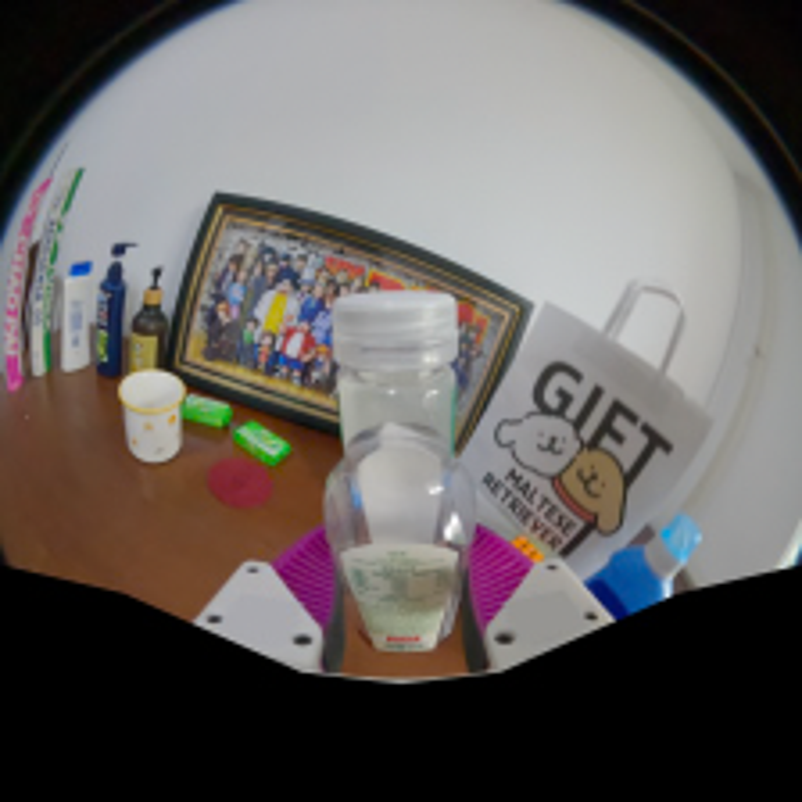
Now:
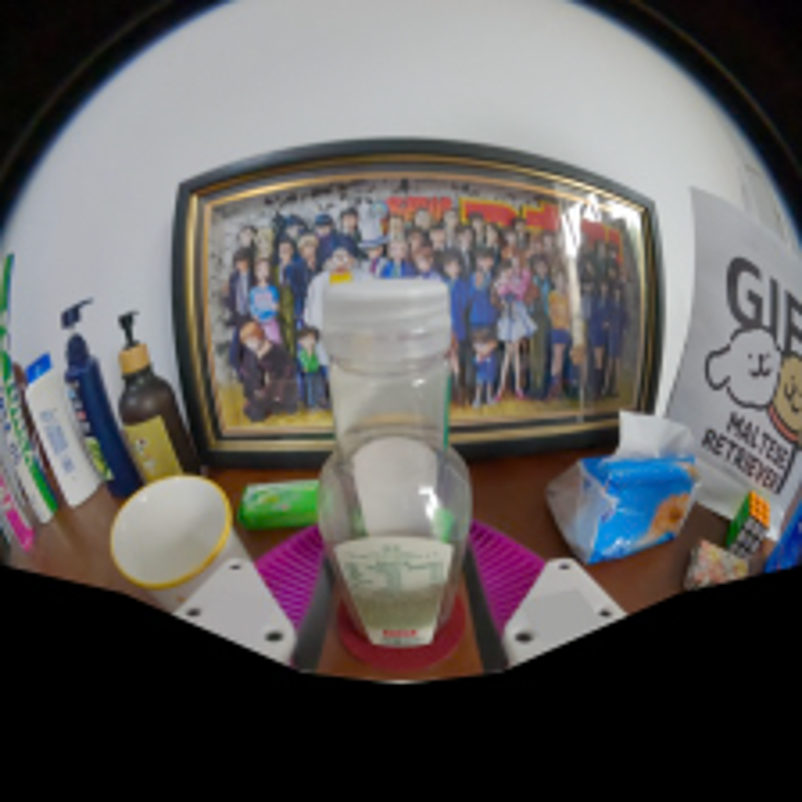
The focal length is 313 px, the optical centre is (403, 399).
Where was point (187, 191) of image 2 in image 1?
[218, 200]
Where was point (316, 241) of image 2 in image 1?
[277, 269]
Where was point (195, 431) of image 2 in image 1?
[169, 352]
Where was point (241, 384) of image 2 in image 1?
[206, 335]
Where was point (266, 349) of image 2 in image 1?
[228, 321]
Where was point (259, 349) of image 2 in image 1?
[224, 319]
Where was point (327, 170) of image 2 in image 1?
[300, 226]
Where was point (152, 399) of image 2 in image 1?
[155, 324]
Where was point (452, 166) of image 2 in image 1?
[374, 248]
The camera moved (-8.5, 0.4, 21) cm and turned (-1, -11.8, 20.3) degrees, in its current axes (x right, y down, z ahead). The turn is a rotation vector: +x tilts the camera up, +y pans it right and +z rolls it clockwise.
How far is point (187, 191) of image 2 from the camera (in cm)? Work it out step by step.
Same point in image 1: (218, 200)
Lens distortion: too large to triangulate
Estimated depth ~ 21.4 cm
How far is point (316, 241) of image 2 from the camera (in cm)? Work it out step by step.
Same point in image 1: (277, 269)
Lens distortion: too large to triangulate
Estimated depth ~ 27.3 cm
